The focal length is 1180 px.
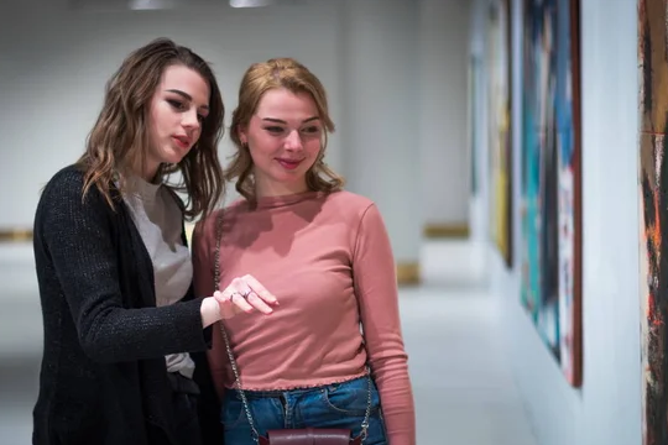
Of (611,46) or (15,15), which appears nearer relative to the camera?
(611,46)

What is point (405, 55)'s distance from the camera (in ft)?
38.8

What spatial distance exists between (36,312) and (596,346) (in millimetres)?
7249

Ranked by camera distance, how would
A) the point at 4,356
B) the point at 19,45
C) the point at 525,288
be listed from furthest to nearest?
the point at 19,45, the point at 4,356, the point at 525,288

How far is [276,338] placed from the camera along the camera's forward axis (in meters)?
2.65

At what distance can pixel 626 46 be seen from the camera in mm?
3245

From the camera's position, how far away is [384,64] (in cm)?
1183

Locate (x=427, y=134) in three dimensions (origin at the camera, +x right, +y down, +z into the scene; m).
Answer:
(1.60, -1.52, 20.23)

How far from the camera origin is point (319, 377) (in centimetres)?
265

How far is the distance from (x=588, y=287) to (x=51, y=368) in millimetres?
2111

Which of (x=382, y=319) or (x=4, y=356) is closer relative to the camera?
(x=382, y=319)

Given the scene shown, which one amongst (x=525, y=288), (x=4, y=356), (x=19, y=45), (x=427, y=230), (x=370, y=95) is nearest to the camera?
(x=525, y=288)

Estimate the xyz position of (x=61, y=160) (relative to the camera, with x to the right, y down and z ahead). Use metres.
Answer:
(-2.37, -0.54, 10.21)

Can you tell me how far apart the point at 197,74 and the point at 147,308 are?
0.56 meters

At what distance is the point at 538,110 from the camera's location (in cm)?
570

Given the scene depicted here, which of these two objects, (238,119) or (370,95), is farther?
(370,95)

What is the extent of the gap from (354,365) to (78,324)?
0.65 m

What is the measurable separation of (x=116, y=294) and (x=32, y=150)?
8206 millimetres

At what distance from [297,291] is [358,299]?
15 cm

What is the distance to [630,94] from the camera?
319 centimetres

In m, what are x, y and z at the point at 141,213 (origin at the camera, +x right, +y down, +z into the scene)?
(-0.42, -0.02, 2.58)

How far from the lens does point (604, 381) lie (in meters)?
3.68

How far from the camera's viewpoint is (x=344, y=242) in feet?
8.72
